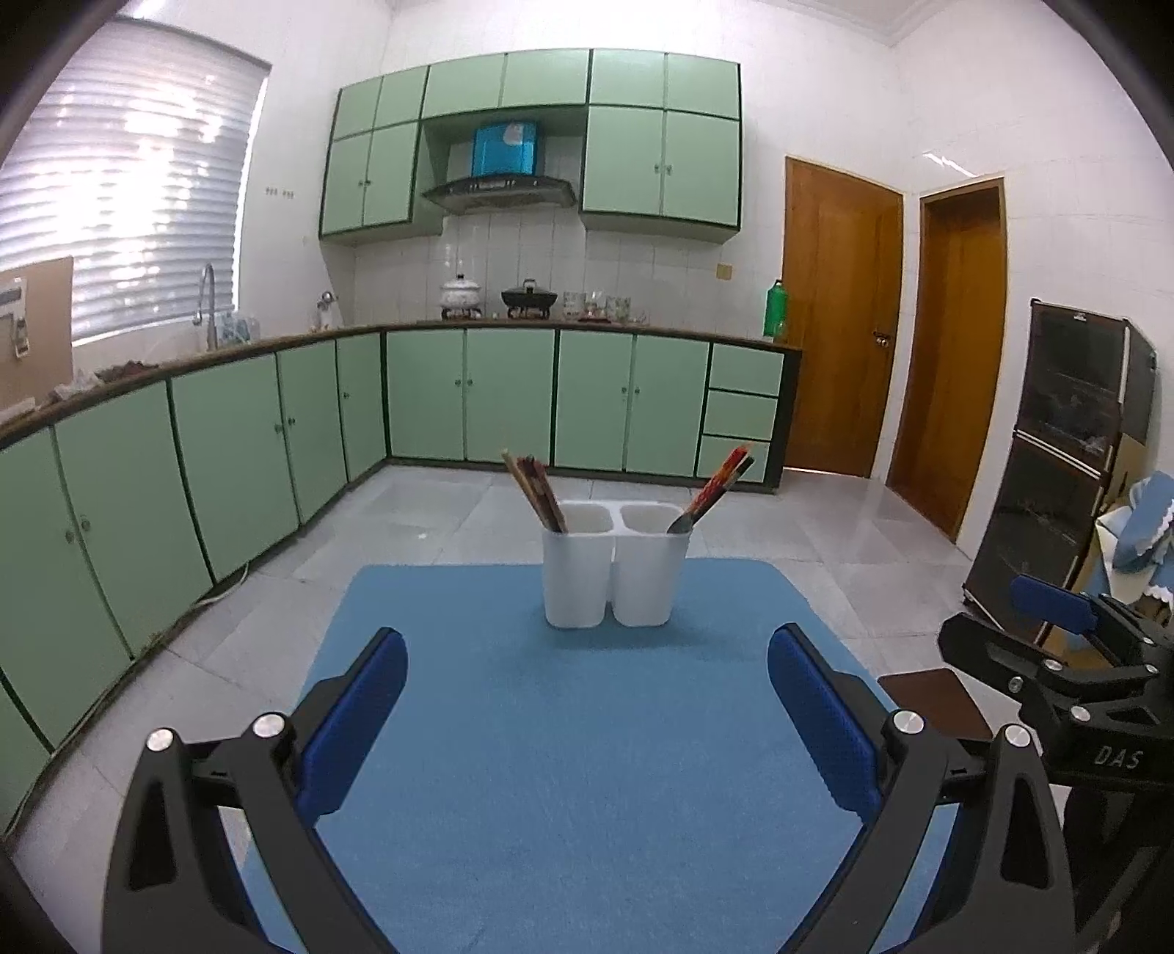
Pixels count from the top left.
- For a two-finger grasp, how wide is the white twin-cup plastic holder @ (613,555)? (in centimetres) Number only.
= 14.1
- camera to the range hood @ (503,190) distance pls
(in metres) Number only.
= 1.827
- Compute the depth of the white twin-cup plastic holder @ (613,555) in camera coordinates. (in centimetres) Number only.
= 44.4
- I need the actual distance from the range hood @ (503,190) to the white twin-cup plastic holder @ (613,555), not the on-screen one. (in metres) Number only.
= 2.151
